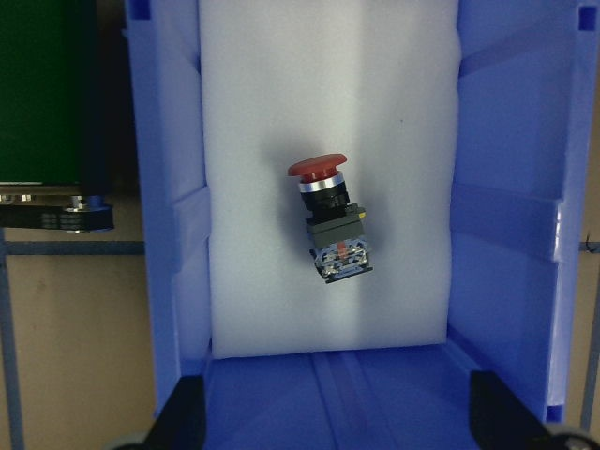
Query: Does the hand have to go higher or lower in its camera image to point at the red button at x=327, y=219?
Result: up
Query: Report the distance the red button at x=327, y=219 lies ahead of the fingertips along the gripper's heading. Use cm. Leave out the unit.
Result: 12.3
